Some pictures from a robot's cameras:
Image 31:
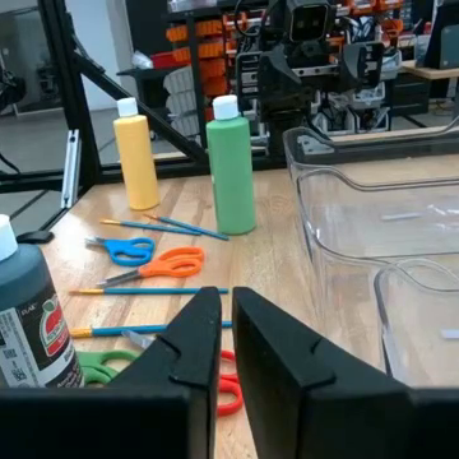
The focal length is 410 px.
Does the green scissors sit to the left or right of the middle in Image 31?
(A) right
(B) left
(B) left
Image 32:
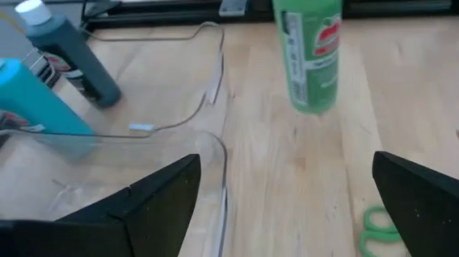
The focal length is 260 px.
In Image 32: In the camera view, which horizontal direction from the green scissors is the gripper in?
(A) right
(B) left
(B) left
